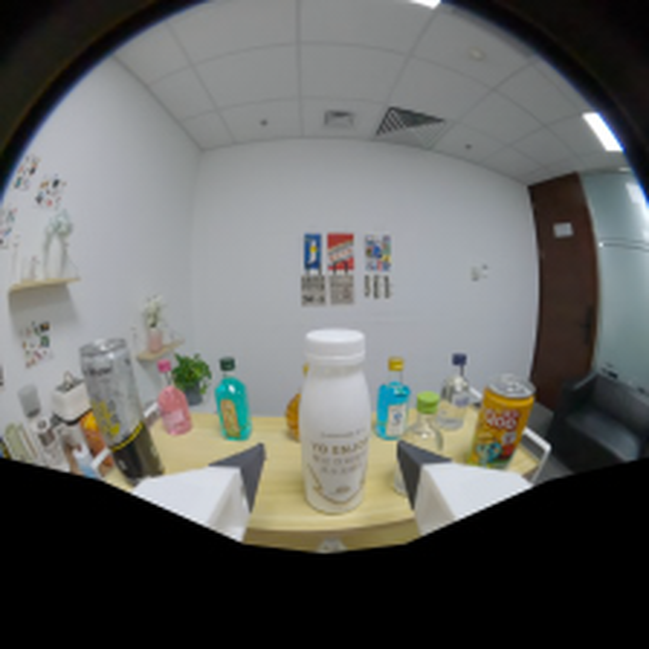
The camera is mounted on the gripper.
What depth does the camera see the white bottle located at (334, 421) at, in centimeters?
Approx. 15.2 centimeters.
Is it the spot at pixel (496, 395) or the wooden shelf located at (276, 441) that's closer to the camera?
The spot at pixel (496, 395).
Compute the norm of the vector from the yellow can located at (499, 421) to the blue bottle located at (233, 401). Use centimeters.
Approx. 27.2 centimeters.
